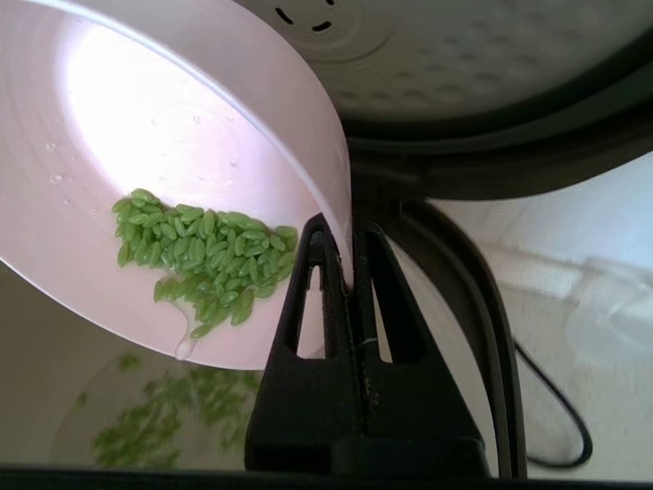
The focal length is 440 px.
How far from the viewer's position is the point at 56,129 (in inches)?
5.90

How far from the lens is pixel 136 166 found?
16.6 cm

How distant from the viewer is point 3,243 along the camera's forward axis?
148 mm

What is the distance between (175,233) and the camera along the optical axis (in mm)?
172

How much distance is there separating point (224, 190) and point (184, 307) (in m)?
0.051

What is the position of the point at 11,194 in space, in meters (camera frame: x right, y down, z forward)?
(-0.112, -0.018, 0.148)

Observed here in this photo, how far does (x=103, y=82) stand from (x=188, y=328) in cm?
9.6

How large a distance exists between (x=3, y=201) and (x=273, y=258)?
0.319 feet

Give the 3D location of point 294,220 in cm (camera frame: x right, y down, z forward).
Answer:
(-1.3, -1.0, 16.9)

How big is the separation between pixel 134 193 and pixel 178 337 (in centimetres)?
6.1

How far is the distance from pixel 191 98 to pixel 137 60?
2.0cm

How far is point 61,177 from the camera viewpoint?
0.520 ft

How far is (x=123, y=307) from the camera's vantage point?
0.173 metres

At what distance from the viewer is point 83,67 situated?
13.6 cm

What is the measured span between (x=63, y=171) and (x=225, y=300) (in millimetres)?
78

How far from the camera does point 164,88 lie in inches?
5.59

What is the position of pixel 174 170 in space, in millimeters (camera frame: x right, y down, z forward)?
(-59, -29, 167)

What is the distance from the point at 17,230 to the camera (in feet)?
0.495
